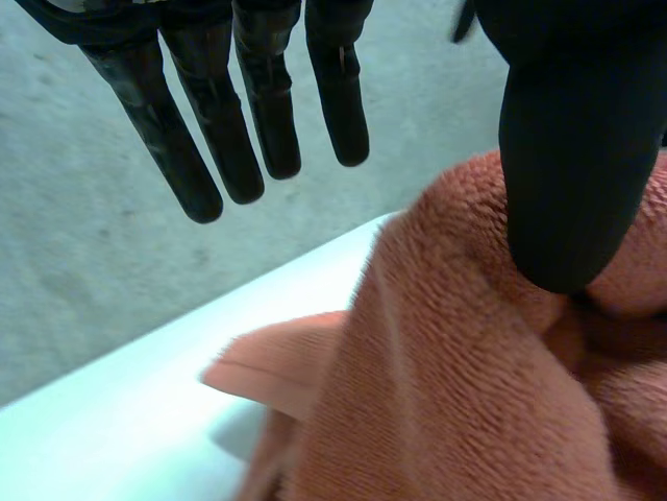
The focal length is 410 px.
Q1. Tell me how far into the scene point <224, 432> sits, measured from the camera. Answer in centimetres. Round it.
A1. 26

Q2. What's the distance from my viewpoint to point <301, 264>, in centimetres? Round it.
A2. 69

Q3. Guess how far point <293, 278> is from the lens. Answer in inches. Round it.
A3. 24

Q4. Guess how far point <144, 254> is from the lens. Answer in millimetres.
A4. 581

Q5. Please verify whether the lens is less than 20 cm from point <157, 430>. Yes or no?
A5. No

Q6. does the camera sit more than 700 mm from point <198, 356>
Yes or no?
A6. No

